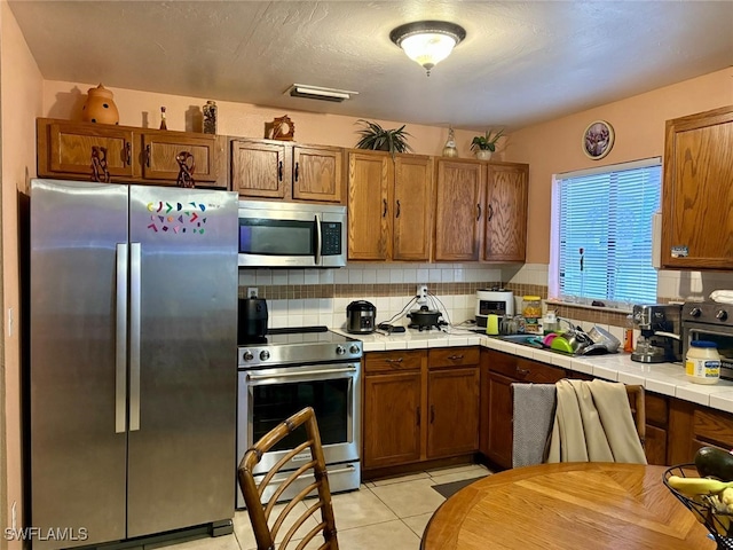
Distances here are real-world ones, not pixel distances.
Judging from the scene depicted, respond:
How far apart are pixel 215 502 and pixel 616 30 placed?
9.83 ft

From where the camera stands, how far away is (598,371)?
9.09 ft

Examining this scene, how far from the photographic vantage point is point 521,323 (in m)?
3.96

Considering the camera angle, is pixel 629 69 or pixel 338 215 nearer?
pixel 629 69

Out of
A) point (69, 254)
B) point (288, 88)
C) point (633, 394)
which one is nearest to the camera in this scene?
point (633, 394)

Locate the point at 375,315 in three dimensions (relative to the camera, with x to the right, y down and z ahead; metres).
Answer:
(0.06, 0.29, 3.79)

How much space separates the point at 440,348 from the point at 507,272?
1.22m

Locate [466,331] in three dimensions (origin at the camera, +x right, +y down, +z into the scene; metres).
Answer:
(0.74, 0.42, 3.97)

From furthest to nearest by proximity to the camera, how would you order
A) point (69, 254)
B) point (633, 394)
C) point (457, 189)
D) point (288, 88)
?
1. point (457, 189)
2. point (288, 88)
3. point (69, 254)
4. point (633, 394)

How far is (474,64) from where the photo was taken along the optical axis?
9.29ft

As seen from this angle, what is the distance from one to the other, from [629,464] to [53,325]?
2.44 metres

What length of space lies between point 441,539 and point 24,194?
2.48 m

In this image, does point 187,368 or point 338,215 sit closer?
point 187,368

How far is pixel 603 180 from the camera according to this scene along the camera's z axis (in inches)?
144

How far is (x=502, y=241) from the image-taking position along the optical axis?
163 inches

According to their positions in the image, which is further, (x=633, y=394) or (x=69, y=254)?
(x=69, y=254)

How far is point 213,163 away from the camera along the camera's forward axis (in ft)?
10.5

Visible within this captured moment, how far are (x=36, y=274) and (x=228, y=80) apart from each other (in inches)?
59.3

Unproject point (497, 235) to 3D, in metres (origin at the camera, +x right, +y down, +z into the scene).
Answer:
(1.00, -0.30, 4.12)

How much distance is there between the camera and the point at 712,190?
8.48ft

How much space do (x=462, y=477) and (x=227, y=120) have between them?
2848 millimetres

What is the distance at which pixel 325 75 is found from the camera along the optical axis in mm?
3041

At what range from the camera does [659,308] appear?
2.94 metres
